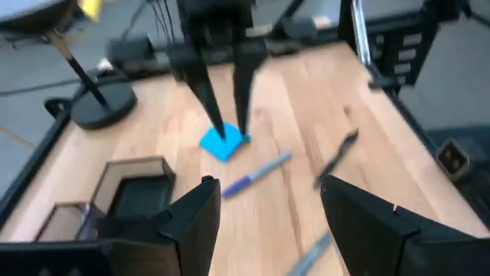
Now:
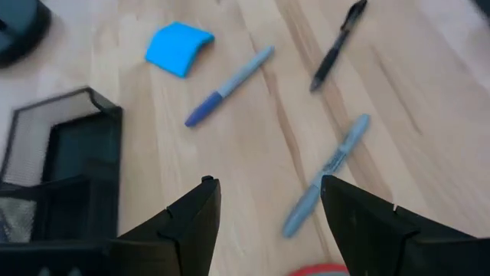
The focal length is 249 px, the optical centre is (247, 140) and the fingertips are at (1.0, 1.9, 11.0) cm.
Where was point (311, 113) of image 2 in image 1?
[312, 203]
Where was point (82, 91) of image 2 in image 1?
[158, 159]
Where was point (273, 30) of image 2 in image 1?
[293, 141]
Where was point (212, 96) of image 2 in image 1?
[244, 178]
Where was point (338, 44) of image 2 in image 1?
[335, 159]
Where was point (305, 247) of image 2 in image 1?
out of view
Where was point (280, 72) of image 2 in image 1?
[293, 171]
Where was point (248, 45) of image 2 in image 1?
[274, 148]
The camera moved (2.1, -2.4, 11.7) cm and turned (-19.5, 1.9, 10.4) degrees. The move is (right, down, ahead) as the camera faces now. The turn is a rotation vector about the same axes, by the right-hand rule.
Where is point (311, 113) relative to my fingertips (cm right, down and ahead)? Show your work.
In image 1: (312, 203)
Lens distortion: small
Corrected for the turn = (312, 203) rotated by (19.5, -1.9, -10.4) degrees = (304, 106)
Parallax in x = 304 - 311 = -7 px, too small to triangulate
Depth by eye ≈ 25.9 cm
Right of the camera = (x - centre x) · depth / focal length = (311 - 247) · 25.9 / 249 = 6.7 cm
Down from the camera = (y - centre y) · depth / focal length = (113 - 140) · 25.9 / 249 = -2.8 cm
From the fingertips = (right, down, depth) - fingertips = (6.7, -2.8, 25.9) - (1.0, 1.9, 11.0) = (5.7, -4.7, 14.9) cm
Between the fingers? no
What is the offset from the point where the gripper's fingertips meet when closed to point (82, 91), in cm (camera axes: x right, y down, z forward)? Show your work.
In image 1: (158, 159)
Lens distortion: small
Corrected for the turn = (158, 159) rotated by (19.5, -1.9, -10.4) degrees = (144, 90)
Parallax in x = 144 - 82 = 62 px
Pixels from centre = 144 - 247 = -103 px
Depth = (focal length · move right - pixels from centre · move ahead) / parallax = (249 · 2.1 - (-103) · 11.7) / 62 = (522.9 - (-1205.1)) / 62 = 1728 / 62 = 27.9 cm
Right of the camera ≈ -18.7 cm
Down from the camera ≈ -5.5 cm
From the fingertips = (right, down, depth) - fingertips = (-18.7, -5.5, 27.9) - (1.0, 1.9, 11.0) = (-19.7, -7.4, 16.9) cm
Between the fingers? no
